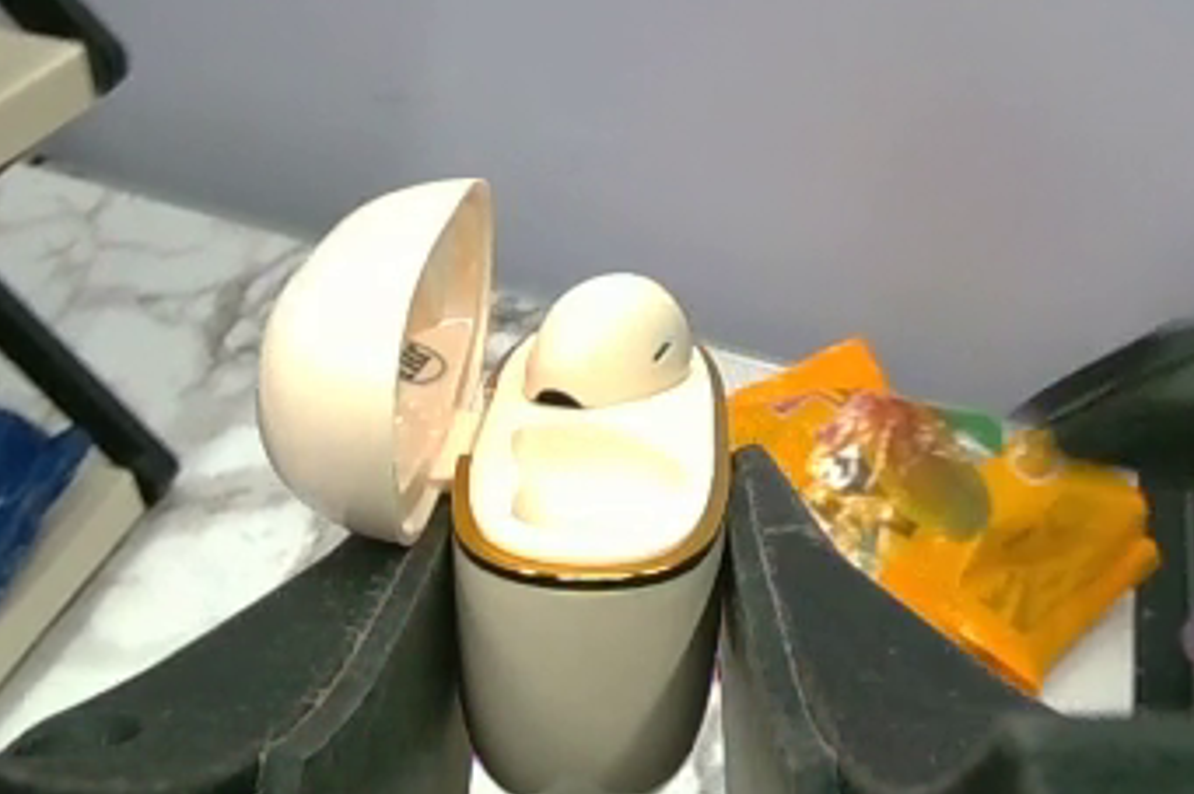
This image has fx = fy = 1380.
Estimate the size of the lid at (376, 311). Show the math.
Actual size ~ 2.9 cm
Edge pixels: (353, 529), (389, 195)
Size in the image = sqrt((389 - 353)**2 + (529 - 195)**2) = 336 px
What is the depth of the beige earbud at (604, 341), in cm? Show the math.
Actual size ~ 1.5 cm
Edge pixels: (533, 341), (691, 341)
Size in the image = 691 - 533 = 158 px
Depth = focal length * actual size / size in the image = 1380 * 1.5 / 158 = 13.1 cm
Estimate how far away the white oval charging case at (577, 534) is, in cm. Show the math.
Actual size ~ 5.1 cm
Edge pixels: (351, 214), (702, 711)
Size in the image = sqrt((702 - 351)**2 + (711 - 214)**2) = 608 px
Depth = focal length * actual size / size in the image = 1380 * 5.1 / 608 = 11.6 cm
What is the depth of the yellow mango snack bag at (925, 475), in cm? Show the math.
Actual size ~ 17.7 cm
Edge pixels: (785, 374), (1109, 608)
Size in the image = sqrt((1109 - 785)**2 + (608 - 374)**2) = 400 px
Depth = focal length * actual size / size in the image = 1380 * 17.7 / 400 = 61.1 cm
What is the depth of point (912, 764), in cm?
7.0
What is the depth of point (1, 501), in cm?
49.6
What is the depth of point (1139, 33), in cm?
65.5
